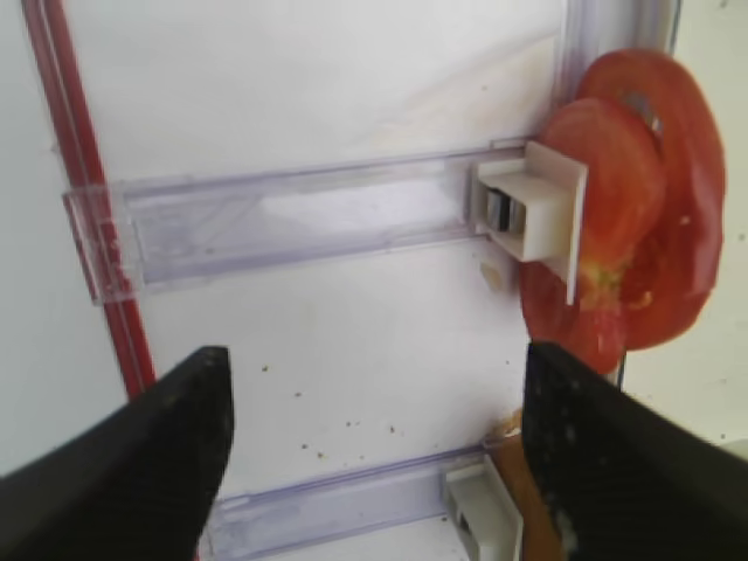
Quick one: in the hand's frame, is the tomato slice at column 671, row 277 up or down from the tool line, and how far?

Up by 0.4 cm

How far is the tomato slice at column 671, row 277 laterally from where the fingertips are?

Right by 8.4 cm

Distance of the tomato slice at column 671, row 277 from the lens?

16.5 cm

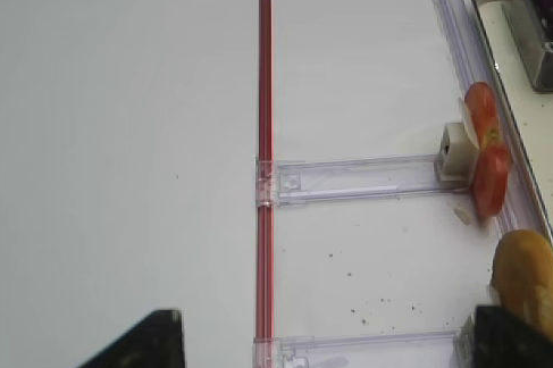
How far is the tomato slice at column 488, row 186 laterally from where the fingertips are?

Right by 10.4 cm

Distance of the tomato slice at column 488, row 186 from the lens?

34.9 cm

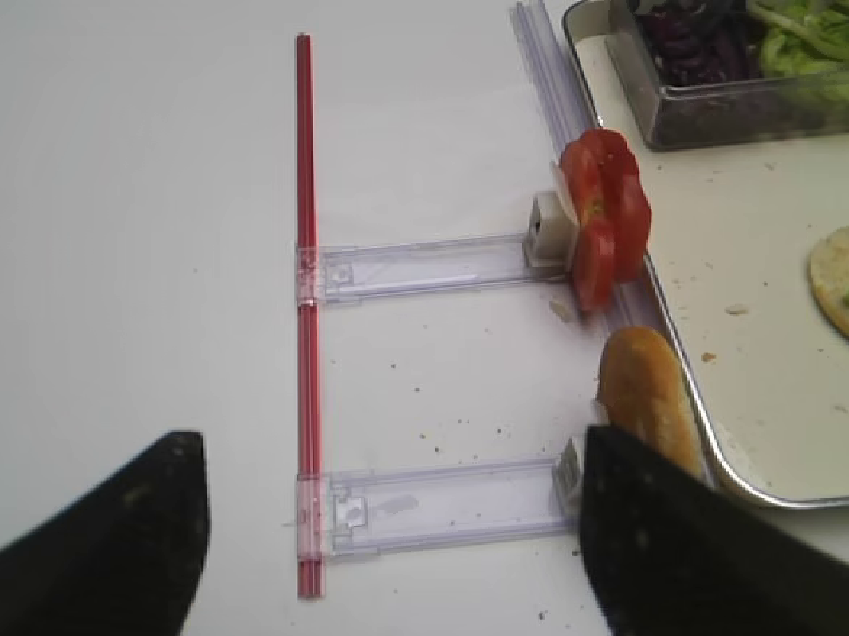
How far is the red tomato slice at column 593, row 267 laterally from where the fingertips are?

Right by 10.0 cm

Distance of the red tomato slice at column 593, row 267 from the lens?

34.5 cm

